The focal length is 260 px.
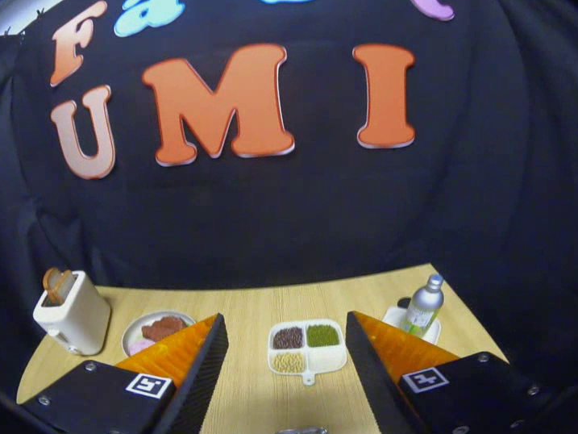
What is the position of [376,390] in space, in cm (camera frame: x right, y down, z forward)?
(3.5, 7.9, 7.9)

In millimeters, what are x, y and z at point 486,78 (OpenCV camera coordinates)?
(592, -463, 507)

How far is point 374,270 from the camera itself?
82.3cm

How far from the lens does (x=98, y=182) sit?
2.089 ft

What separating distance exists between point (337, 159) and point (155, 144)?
0.47m

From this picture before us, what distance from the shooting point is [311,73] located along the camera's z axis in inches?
20.80

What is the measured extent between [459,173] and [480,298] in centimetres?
66.5

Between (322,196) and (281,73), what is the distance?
36.8cm

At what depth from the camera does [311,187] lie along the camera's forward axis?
2.200ft

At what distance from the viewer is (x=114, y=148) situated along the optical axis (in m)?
0.59

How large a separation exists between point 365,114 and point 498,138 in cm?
47.4

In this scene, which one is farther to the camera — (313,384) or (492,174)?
(492,174)

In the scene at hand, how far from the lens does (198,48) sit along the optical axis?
480 mm

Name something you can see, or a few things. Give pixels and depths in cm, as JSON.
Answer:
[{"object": "bottle", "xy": [425, 304], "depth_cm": 35.1}, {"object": "toaster", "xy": [73, 315], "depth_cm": 39.2}]

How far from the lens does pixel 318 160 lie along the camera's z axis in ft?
2.09

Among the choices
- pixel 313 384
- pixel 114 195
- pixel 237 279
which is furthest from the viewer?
pixel 237 279

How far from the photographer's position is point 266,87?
54.1 centimetres

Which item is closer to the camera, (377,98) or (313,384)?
(313,384)
